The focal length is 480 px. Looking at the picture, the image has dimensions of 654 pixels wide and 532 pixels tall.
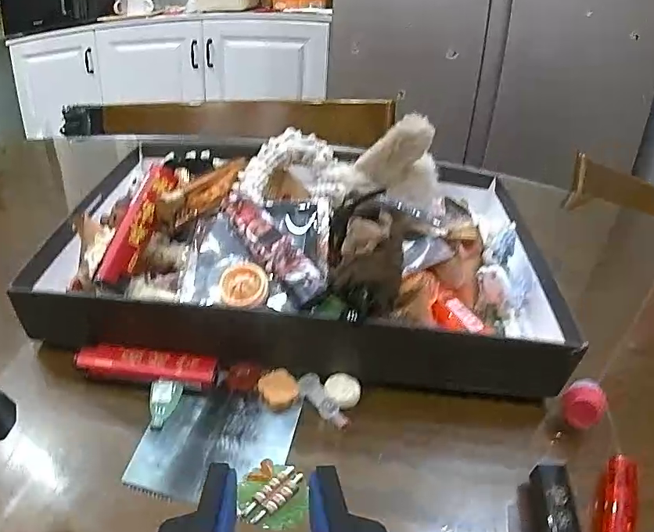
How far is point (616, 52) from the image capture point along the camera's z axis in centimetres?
101.7

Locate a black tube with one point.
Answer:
(561, 530)

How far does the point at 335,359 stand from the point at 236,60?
5.247 ft

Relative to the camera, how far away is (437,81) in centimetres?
117.5

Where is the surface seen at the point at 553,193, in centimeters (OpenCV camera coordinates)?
(25.3, -8.8, 49.2)

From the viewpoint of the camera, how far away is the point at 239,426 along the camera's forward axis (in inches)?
8.61

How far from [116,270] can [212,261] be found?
0.165 feet

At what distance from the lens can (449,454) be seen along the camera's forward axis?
0.215 metres

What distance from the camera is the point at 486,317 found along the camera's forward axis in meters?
0.283

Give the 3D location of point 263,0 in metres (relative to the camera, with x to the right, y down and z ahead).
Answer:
(-0.212, -1.051, 1.666)

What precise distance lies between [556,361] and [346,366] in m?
0.111

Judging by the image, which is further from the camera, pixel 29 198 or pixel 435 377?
pixel 29 198

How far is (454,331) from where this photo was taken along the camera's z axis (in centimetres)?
22.0

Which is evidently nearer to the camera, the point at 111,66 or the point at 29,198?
the point at 29,198

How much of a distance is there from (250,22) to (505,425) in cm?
161.9

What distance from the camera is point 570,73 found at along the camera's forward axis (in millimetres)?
1085

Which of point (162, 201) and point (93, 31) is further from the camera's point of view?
point (93, 31)

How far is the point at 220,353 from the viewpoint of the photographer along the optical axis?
23.4cm

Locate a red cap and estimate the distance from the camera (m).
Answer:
(584, 405), 0.219 m
